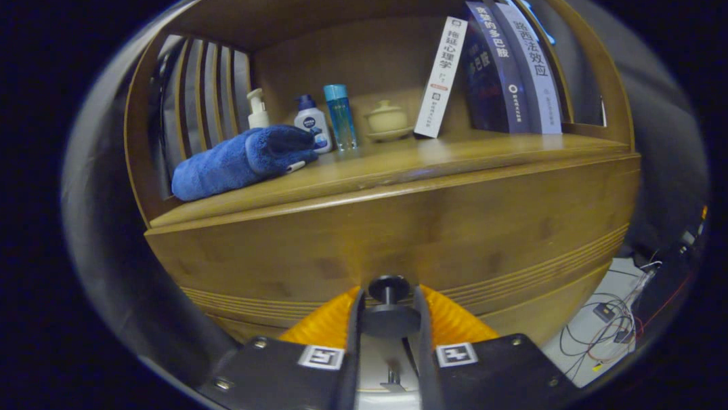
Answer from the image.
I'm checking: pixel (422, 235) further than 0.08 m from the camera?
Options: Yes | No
Yes
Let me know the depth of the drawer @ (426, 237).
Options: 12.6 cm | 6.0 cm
12.6 cm
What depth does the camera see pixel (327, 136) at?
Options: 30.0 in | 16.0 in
16.0 in
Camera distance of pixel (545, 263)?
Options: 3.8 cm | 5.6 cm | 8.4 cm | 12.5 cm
12.5 cm
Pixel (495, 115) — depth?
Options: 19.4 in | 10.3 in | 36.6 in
10.3 in
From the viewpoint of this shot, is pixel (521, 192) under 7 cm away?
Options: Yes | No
No
